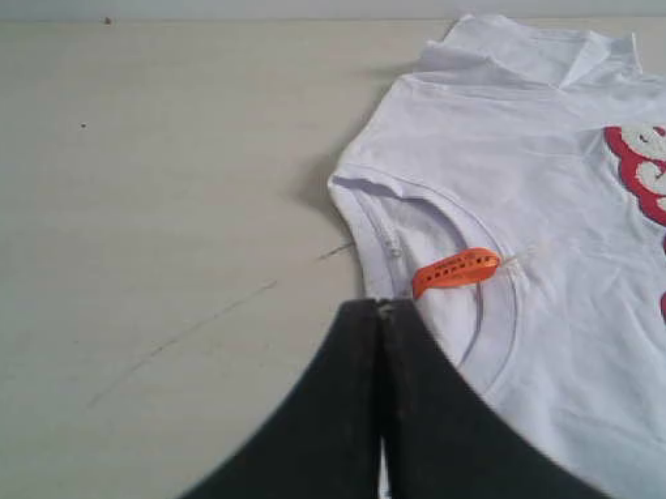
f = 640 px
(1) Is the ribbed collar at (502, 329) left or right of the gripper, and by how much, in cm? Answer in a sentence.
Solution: The sideways correction needed to align the end effector with the ribbed collar at (502, 329) is 6.9 cm to the right.
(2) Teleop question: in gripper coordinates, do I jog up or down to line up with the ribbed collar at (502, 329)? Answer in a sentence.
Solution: In the gripper frame, pointing straight at the ribbed collar at (502, 329) requires the gripper to move down.
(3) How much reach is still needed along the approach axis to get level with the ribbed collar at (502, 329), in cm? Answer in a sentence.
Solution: Measured along the approach axis, the fingertips are short of the ribbed collar at (502, 329) by 18.8 cm.
